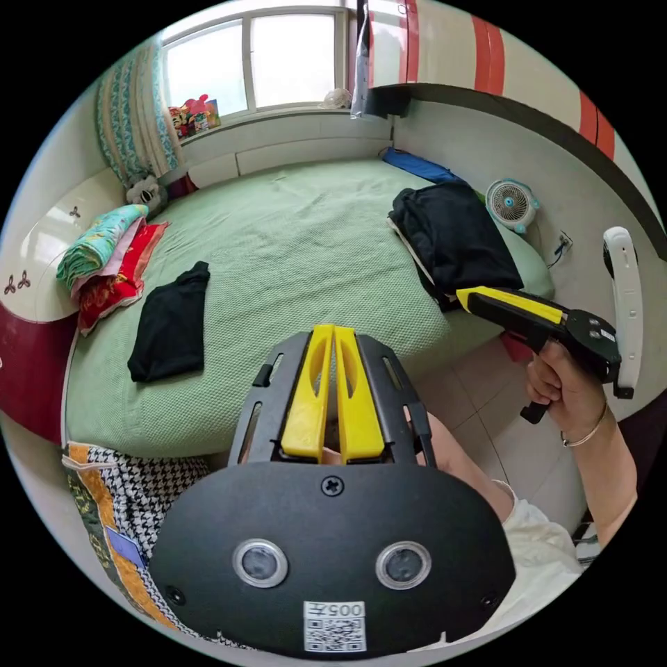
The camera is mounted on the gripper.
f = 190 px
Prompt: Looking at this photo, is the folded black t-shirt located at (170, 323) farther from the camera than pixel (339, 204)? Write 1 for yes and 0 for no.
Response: 0

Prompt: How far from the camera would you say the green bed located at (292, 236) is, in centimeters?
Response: roughly 59.5 cm

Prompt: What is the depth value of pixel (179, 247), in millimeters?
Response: roughly 635 mm

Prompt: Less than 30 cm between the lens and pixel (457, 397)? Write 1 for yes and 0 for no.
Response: 0

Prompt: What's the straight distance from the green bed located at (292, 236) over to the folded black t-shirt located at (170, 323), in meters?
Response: roughly 0.459 m

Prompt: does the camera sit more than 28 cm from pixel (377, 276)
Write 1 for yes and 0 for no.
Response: 1

